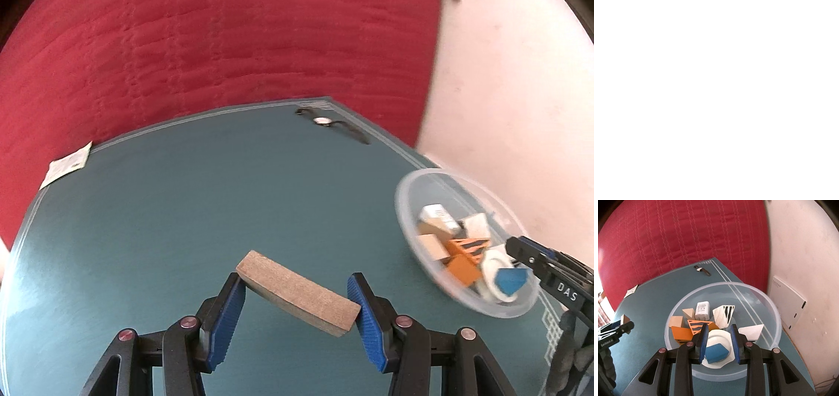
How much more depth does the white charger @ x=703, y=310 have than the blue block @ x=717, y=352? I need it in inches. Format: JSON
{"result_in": 3.0}
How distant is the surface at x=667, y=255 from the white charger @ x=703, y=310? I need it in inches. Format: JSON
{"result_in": 21.1}
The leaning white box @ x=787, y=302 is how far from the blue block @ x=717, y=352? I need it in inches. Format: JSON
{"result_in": 30.3}
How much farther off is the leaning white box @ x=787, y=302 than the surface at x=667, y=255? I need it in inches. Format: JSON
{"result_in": 5.1}
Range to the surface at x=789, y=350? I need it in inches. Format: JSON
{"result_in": 4.6}
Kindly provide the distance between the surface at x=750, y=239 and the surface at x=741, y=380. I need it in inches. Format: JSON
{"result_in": 29.8}
